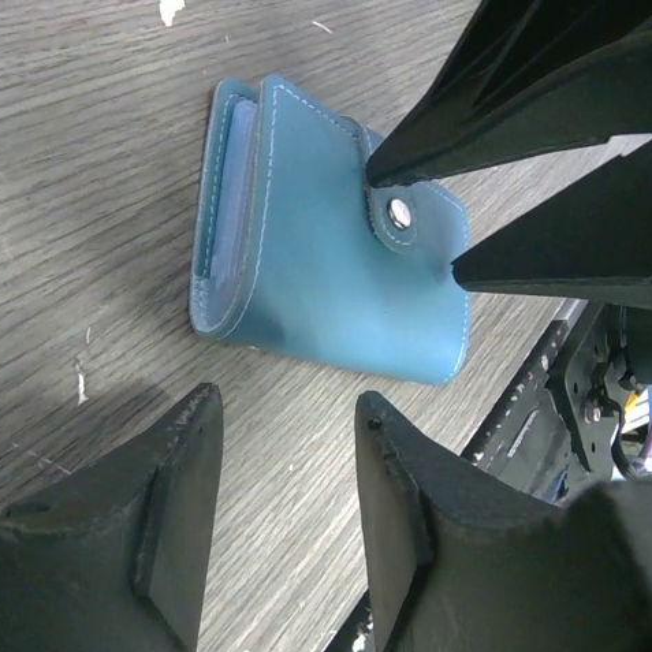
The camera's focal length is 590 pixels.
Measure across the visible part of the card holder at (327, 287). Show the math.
Actual span ~ 7.4 cm
Opposite edges: (314, 361), (358, 124)
Span in pixels = sqrt((358 - 314)**2 + (361 - 124)**2) = 241 px
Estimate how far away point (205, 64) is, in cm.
16.8
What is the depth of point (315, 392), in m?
0.190
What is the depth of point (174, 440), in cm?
10.4
